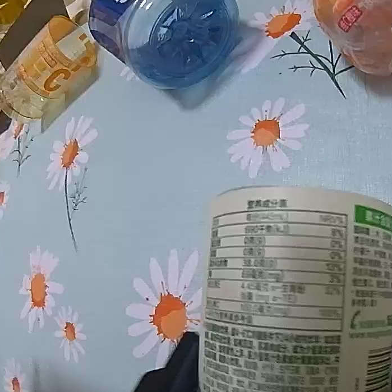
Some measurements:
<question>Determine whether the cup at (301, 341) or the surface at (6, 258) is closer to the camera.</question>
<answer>cup at (301, 341)</answer>
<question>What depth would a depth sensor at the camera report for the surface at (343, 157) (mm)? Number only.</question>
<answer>138</answer>
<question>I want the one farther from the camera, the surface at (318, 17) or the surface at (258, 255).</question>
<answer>surface at (318, 17)</answer>
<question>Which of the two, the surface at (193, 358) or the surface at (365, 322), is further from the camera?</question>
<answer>surface at (193, 358)</answer>
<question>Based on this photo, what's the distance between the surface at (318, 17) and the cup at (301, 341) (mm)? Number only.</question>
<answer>129</answer>
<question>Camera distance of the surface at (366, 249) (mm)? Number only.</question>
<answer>76</answer>
